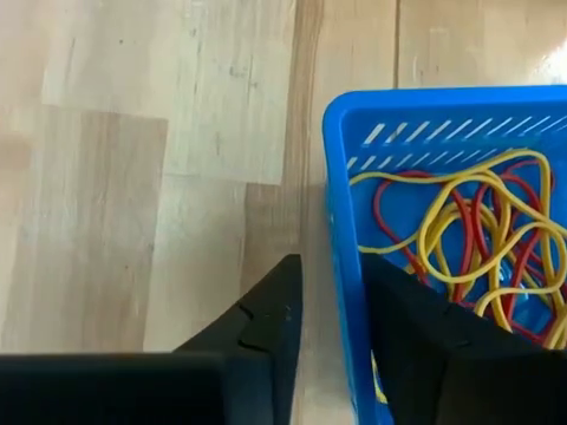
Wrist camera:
**Question:** Which is the closer of the two, point (367, 406) or point (488, 296)?
**Answer:** Point (367, 406)

**Question:** So how far away from us is point (560, 194) in this picture?
**Answer:** 15.5 centimetres

**Question:** How far does point (559, 224) lie from the point of view of this shot?
**Answer:** 15.4 centimetres

**Question:** At what distance from the camera does point (410, 162) appear?
**Answer:** 14.0 centimetres

**Question:** Report the depth value at point (6, 44).
**Answer:** 14.0 centimetres

**Question:** Depth estimate for point (298, 36), please.
**Answer:** 15.7 centimetres

**Question:** Measure point (410, 162) to point (6, 44), straight line.
**Answer:** 15.0 centimetres

